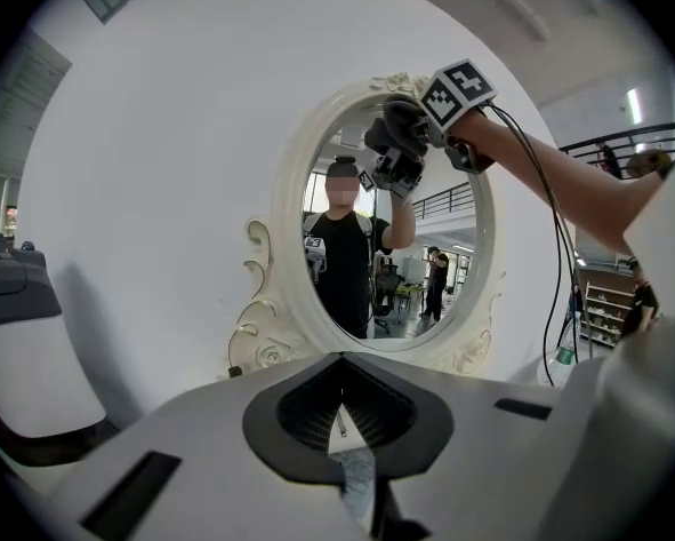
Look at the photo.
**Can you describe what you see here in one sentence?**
Beyond my gripper, an ornate cream-framed oval mirror stands against a white wall, reflecting a person in a black T-shirt whose arm, fitted with a device and a black-and-white marker cube, reaches up to the mirror.

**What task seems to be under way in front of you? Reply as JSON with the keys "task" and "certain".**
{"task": "working at an oval mirror with a gloved or device-fitted hand raised to its top, possibly to clean or hold it", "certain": false}

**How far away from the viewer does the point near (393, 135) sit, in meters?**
Close to 0.283 m.

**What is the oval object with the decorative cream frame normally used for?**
Looking at your reflection

